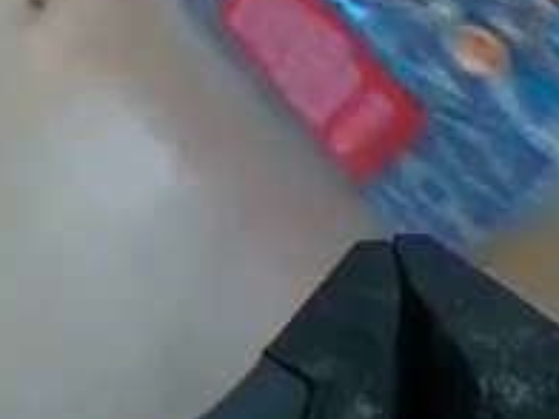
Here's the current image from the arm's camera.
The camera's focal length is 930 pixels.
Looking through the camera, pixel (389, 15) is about 0.12 m away.
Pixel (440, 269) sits 0.09 m from the camera.
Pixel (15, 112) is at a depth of 0.15 m.
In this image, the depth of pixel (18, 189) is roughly 0.15 m.
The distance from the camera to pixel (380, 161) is 0.14 m.
